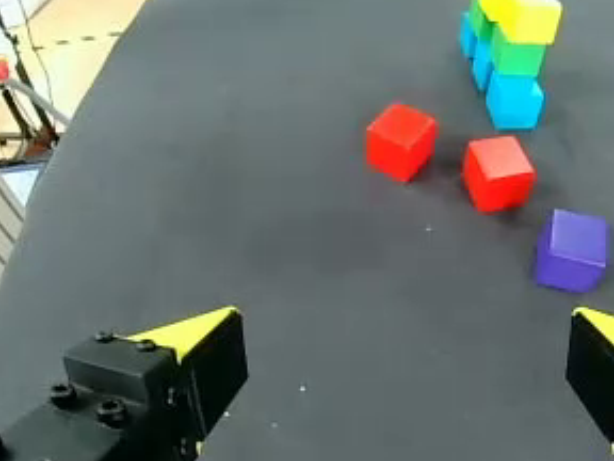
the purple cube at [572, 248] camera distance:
7.3 in
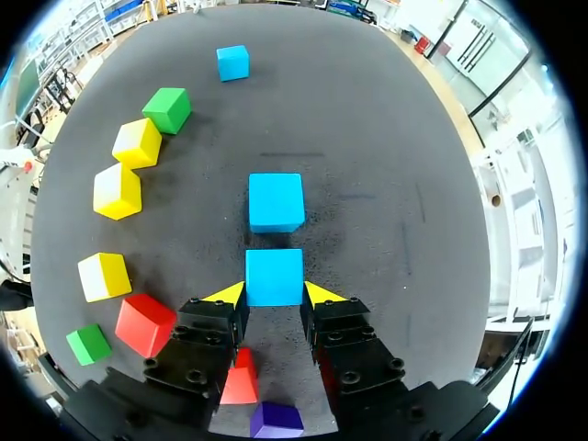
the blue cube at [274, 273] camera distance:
3.8 in
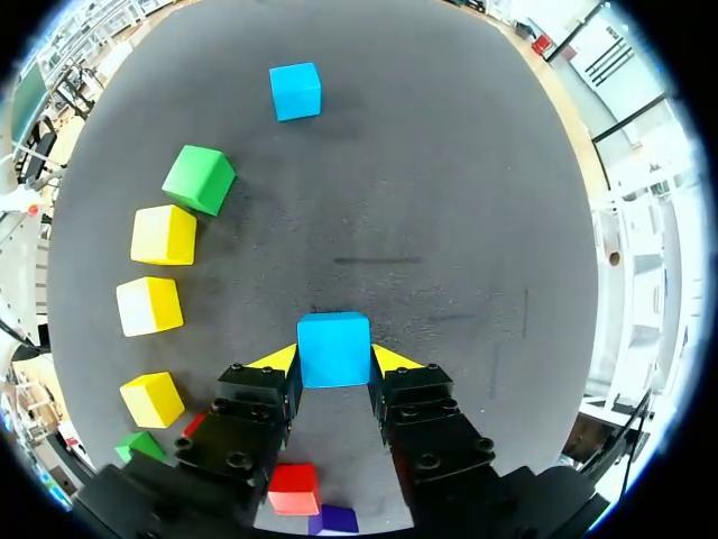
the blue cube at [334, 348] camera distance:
3.7 in
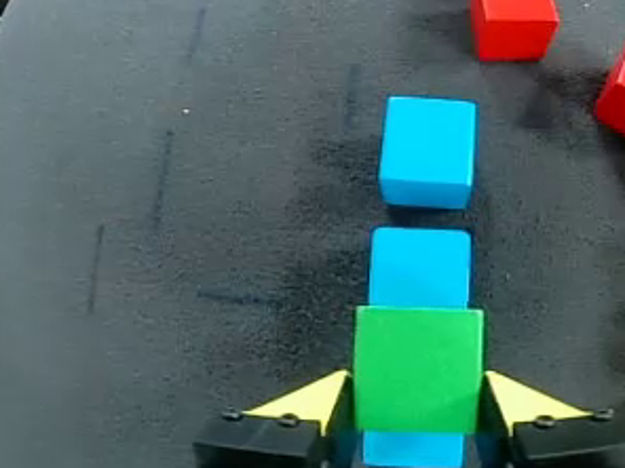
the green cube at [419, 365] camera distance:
4.0 in
